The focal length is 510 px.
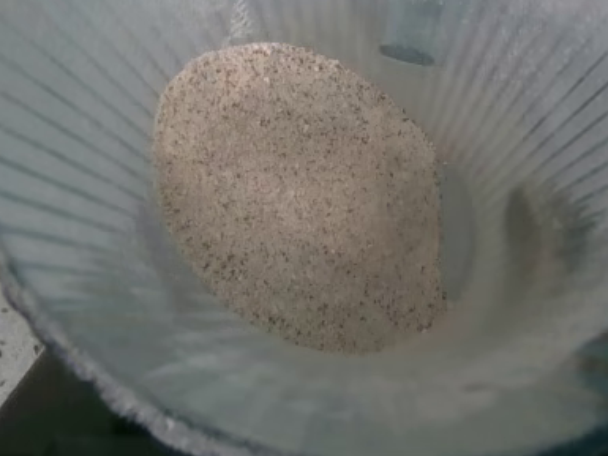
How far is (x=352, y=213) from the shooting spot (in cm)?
16.6

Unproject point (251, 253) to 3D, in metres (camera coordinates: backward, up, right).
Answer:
(-0.159, -0.008, -0.016)

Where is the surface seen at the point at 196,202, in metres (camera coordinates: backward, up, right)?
(-0.161, 0.008, -0.033)

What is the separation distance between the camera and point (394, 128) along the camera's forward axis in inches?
6.85

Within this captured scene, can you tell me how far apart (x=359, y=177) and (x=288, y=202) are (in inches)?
0.99

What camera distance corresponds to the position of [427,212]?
16.8 cm

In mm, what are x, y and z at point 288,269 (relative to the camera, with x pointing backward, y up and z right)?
(-159, -13, -5)

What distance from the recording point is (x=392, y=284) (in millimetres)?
161

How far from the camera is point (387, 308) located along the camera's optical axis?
6.26 inches

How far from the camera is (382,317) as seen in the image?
15.8 centimetres

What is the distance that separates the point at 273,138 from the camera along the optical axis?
16.8 centimetres

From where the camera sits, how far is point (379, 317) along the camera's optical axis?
0.16 metres

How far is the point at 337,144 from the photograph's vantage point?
17.0cm

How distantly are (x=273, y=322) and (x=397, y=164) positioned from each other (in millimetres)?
66
